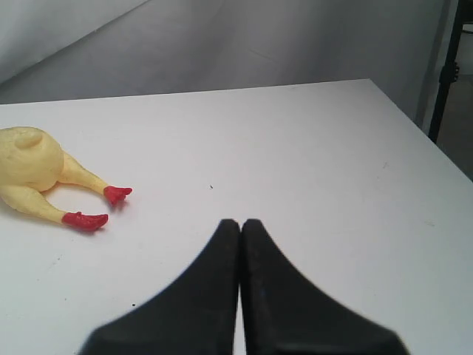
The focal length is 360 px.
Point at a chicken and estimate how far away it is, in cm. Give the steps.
Location: (35, 163)
Opposite edges: (30, 214), (69, 155)
Apparent size = √((69 - 30)² + (214 - 155)²) = 71 px
Physical size ≈ 8.5 cm
Depth = focal length × physical size / apparent size = 360 × 8.5 / 71 = 43.1 cm
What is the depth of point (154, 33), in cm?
84.2
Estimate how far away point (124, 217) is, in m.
0.398
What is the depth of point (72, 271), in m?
0.341
